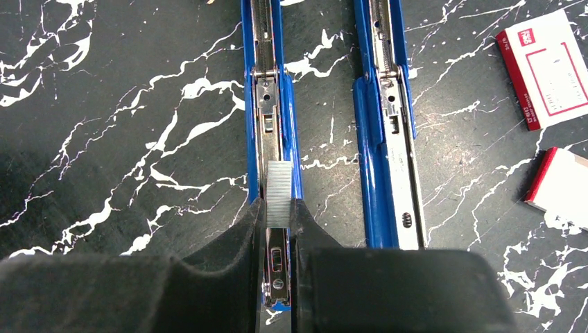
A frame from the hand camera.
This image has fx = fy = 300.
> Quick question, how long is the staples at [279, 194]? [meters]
0.033 meters
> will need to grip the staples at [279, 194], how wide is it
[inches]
0.5 inches
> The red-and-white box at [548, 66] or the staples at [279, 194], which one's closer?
The staples
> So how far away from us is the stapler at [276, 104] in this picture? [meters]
0.178 meters
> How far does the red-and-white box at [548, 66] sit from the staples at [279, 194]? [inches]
7.5 inches
